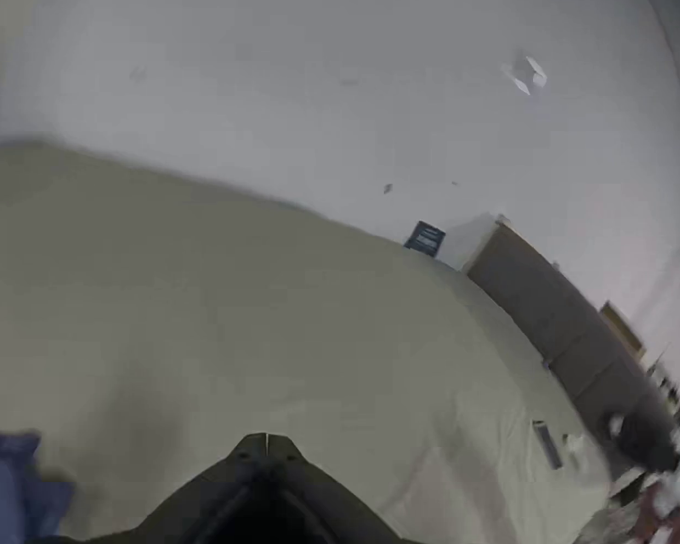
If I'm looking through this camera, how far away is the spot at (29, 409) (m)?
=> The spot at (29, 409) sits about 0.194 metres away.
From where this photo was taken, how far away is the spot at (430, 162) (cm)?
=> It's about 124.2 centimetres away.
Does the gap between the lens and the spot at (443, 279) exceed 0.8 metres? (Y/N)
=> Y
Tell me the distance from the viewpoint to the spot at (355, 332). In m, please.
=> About 0.613 metres from the camera.
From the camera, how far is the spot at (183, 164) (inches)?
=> About 36.6 inches.
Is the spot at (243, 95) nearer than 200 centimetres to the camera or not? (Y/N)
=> Y
